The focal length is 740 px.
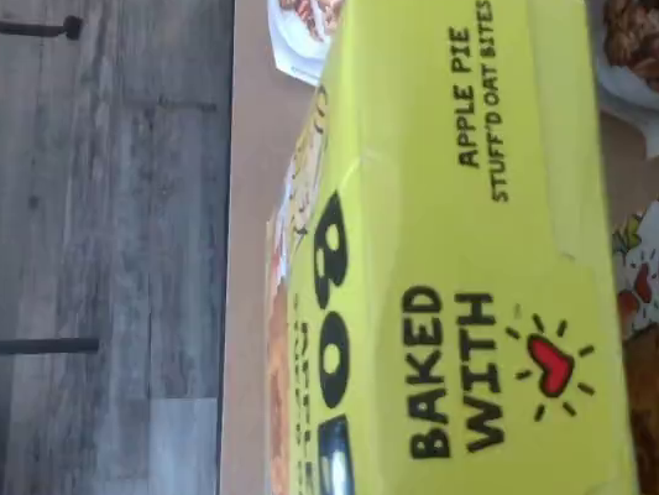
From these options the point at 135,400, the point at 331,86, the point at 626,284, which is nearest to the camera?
the point at 331,86

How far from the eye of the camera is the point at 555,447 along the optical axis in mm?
122

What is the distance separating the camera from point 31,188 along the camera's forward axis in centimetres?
102.2

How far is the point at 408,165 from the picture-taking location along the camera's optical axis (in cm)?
13.4

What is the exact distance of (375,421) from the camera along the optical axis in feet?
0.399

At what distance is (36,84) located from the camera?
3.511ft

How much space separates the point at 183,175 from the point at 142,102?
125mm

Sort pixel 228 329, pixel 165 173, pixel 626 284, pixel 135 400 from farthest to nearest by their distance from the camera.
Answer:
pixel 165 173 > pixel 135 400 > pixel 228 329 > pixel 626 284

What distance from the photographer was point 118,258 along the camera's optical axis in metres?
1.008

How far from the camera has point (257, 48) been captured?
0.312 metres

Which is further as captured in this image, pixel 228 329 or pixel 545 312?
pixel 228 329

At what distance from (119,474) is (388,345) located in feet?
2.906

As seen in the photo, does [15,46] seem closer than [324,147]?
No

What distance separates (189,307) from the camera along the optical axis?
3.286 feet

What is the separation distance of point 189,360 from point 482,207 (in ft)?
2.912

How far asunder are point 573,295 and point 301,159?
0.089 meters

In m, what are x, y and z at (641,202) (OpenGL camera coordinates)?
(0.132, 0.019, -0.318)

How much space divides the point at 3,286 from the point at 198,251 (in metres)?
0.255

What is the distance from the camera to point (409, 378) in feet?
0.404

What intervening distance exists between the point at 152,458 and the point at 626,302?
801 mm

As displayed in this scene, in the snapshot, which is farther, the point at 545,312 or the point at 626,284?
the point at 626,284

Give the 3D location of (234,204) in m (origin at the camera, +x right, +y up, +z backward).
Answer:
(-0.037, 0.017, -0.291)

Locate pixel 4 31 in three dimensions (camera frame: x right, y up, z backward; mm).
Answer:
(-468, 310, -1092)
